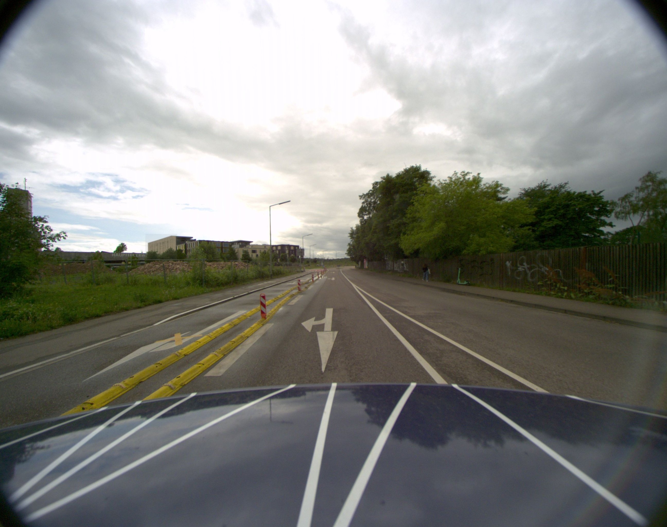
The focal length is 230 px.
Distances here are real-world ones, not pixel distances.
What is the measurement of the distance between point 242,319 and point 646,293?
42.1 feet

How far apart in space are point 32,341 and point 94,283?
16.1 meters

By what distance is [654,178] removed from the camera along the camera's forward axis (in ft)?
154

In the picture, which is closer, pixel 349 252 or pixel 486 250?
pixel 486 250

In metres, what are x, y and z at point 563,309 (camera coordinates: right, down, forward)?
(7.93, 1.49, 8.11)

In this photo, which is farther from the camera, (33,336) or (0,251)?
(0,251)

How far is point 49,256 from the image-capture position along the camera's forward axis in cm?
1120

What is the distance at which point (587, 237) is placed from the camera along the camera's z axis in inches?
1771

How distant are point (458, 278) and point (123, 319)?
1731 centimetres

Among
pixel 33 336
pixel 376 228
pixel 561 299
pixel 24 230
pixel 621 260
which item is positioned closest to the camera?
pixel 33 336

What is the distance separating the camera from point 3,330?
17.4 feet

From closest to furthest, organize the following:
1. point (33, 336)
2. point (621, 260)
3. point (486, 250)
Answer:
point (33, 336) → point (621, 260) → point (486, 250)

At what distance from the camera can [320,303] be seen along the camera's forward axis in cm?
1006

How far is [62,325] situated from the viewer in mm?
6301

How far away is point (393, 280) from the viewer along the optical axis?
24060 millimetres

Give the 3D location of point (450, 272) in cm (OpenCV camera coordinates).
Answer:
(896, 53, 1821)

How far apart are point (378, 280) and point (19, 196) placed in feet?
75.2

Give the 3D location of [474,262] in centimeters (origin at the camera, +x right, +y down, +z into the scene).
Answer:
(926, -24, 1554)

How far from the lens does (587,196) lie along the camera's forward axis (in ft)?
148

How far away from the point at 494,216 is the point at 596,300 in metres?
7.77

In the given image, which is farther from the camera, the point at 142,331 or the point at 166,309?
the point at 166,309

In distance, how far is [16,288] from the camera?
10.8 m

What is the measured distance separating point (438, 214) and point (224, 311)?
14.9m
